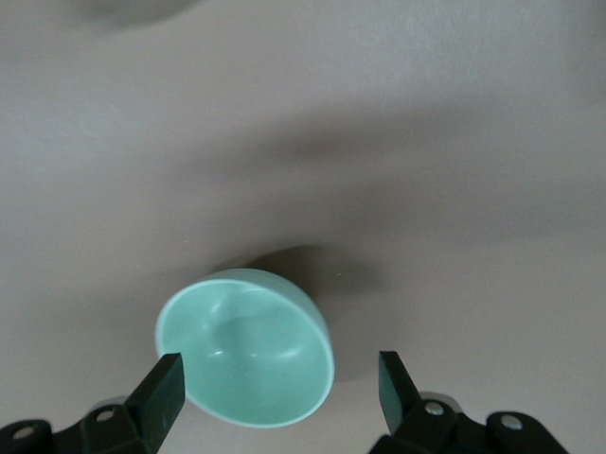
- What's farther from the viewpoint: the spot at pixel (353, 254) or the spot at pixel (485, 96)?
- the spot at pixel (353, 254)
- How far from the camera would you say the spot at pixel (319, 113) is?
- approximately 9.6 inches
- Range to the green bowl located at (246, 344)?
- approximately 12.4 inches
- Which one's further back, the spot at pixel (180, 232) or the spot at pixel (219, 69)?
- the spot at pixel (180, 232)
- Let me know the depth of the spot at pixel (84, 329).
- approximately 13.6 inches
